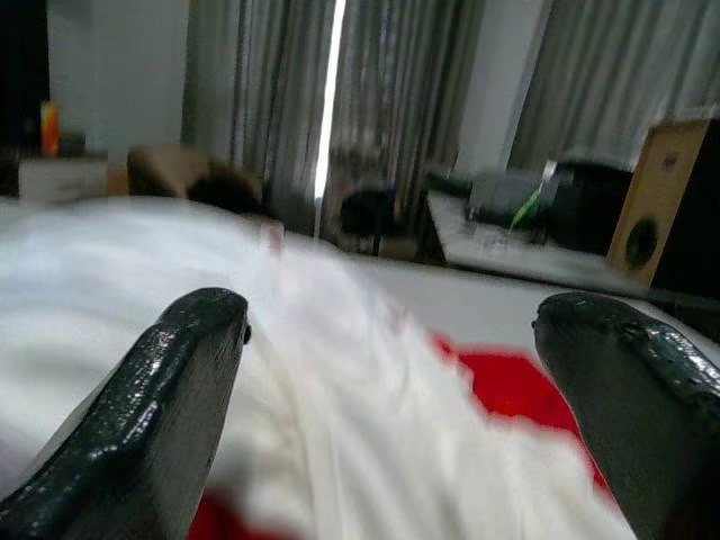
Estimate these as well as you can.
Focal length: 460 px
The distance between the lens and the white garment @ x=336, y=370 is 18.5 cm.
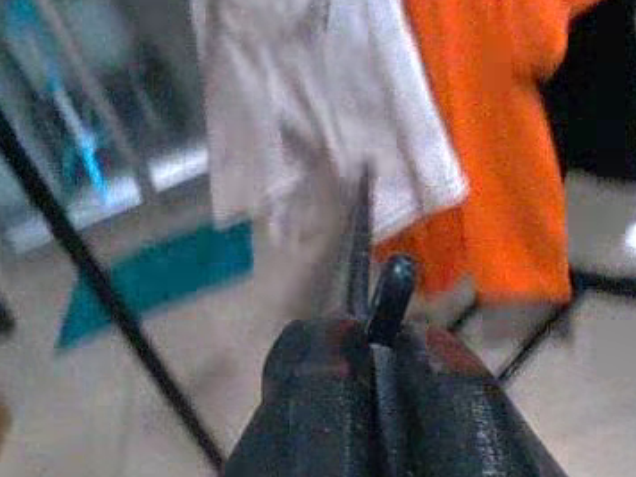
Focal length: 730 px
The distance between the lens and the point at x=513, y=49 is 82.8 cm.
